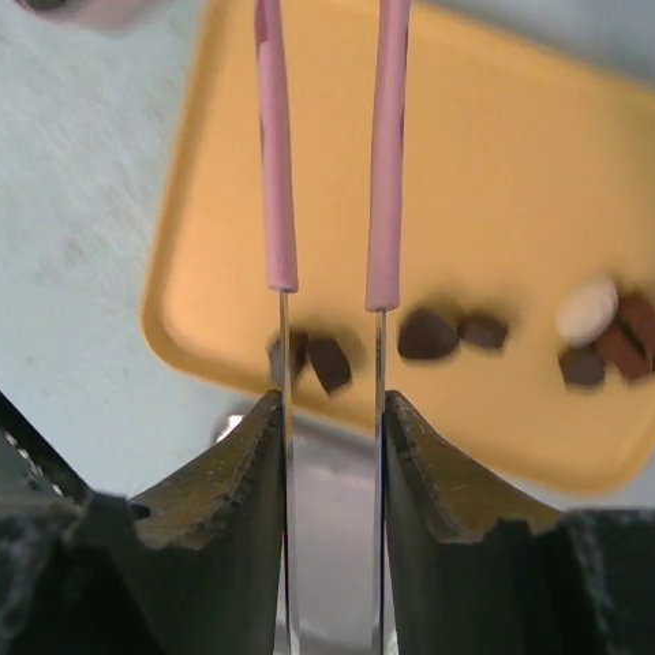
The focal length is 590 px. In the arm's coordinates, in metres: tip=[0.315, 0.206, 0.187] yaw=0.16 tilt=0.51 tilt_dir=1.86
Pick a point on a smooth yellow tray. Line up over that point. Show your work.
Smooth yellow tray: at (571, 178)
Where the gripper would land: (360, 236)
Gap right in the picture ≈ 0.106 m
Gap up in the picture ≈ 0.031 m
Picture right, in the arm's axes = (cos(yaw), sin(yaw)) = (cos(0.16), sin(0.16)) = (0.987, 0.159)
Picture up, in the arm's axes = (-sin(yaw), cos(yaw)) = (-0.159, 0.987)
Move = gap right × picture right + gap up × picture up = 0.106 × (0.987, 0.159) + 0.031 × (-0.159, 0.987) = (0.100, 0.047) m
Target = tip + move = (0.315, 0.206) + (0.100, 0.047) = (0.415, 0.253) m
Distance to move = √(0.100² + 0.047²) = 0.110 m
Lined up before the move (within 0.02 m)? 0.110 ≥ 0.02, so no
